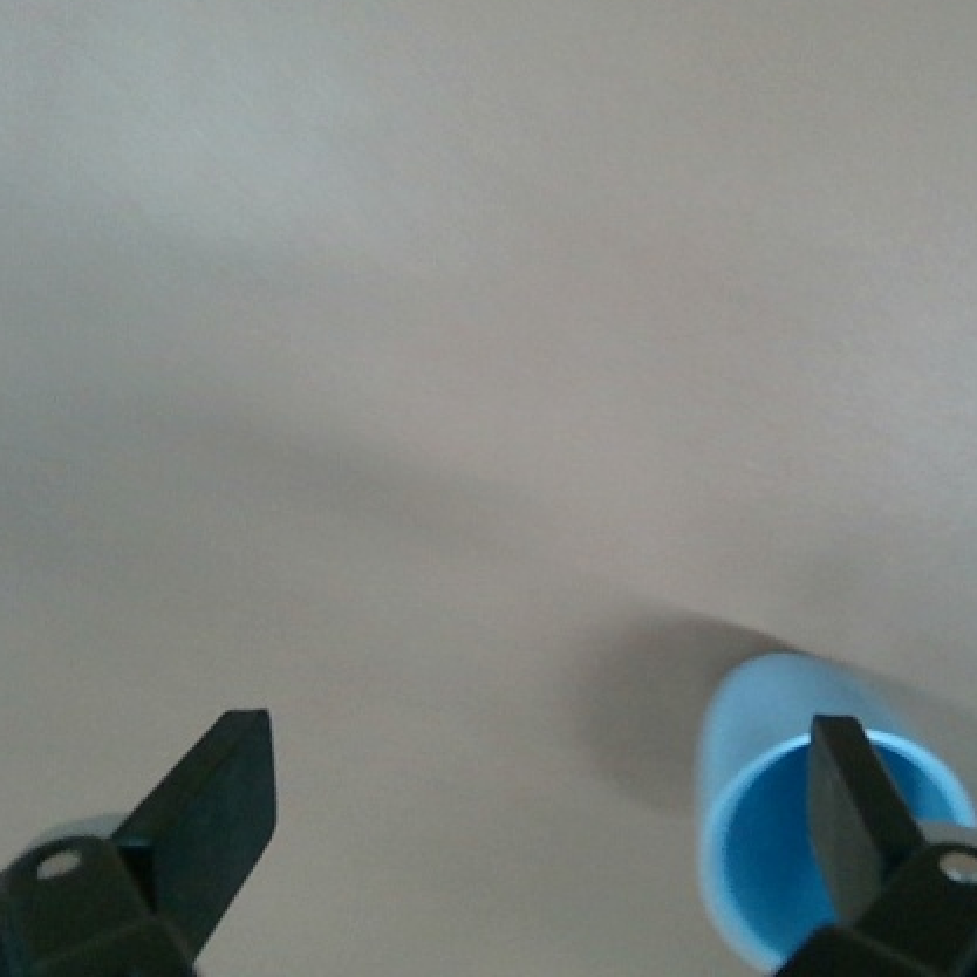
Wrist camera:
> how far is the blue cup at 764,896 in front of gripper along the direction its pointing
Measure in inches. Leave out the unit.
4.0
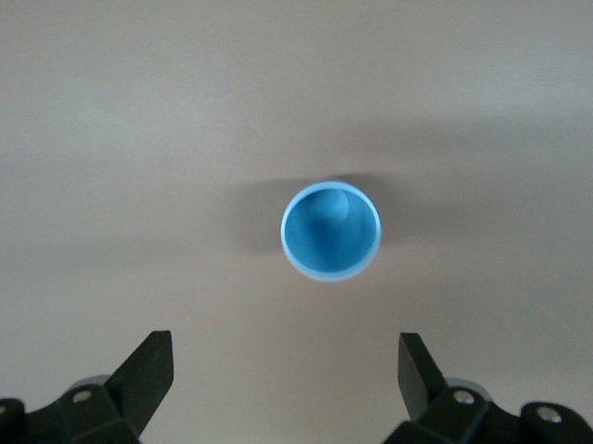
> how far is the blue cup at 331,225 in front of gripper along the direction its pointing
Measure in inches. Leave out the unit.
9.6
